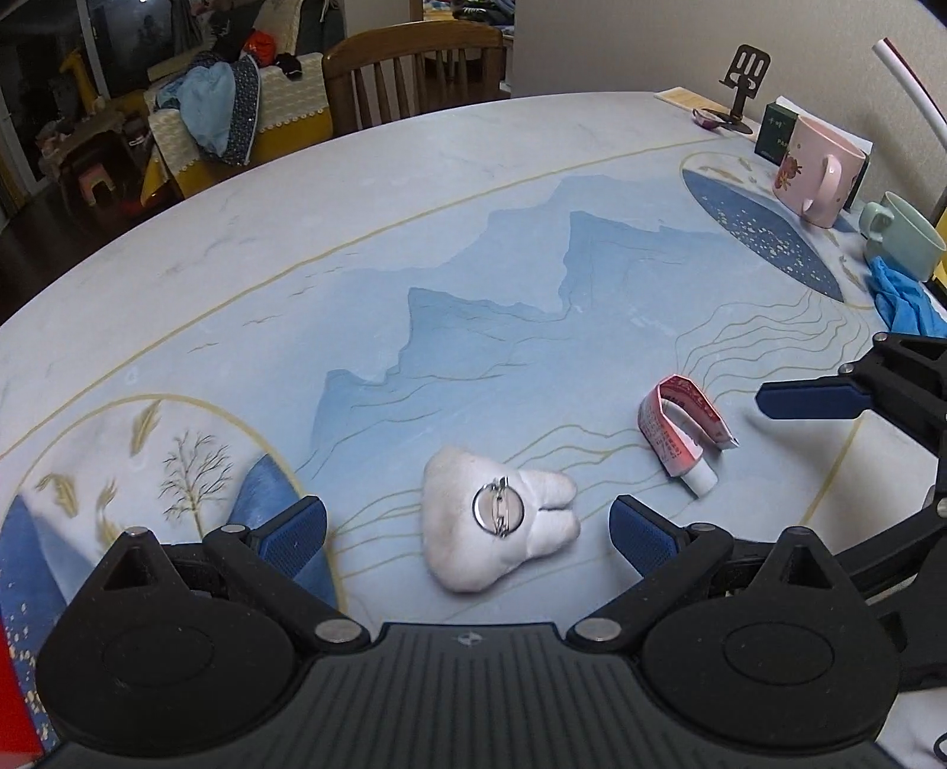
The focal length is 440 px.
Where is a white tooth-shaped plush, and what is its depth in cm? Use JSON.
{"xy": [497, 520], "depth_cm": 14.3}
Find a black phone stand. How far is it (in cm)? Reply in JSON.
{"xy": [743, 83], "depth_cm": 41.6}
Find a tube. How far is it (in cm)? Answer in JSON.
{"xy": [667, 434], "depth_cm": 16.8}
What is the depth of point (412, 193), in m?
0.302
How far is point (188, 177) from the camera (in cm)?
128.6
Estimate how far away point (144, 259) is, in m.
0.274
